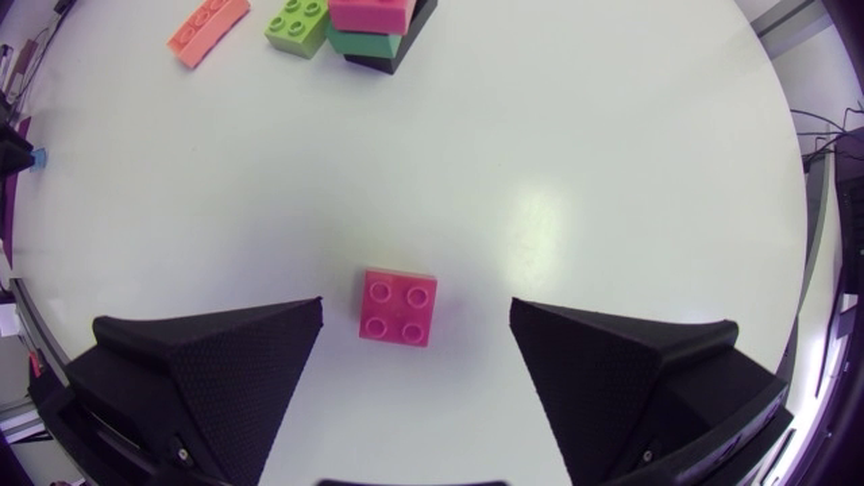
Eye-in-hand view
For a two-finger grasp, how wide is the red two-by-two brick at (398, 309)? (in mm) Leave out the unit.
31
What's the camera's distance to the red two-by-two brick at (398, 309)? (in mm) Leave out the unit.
128
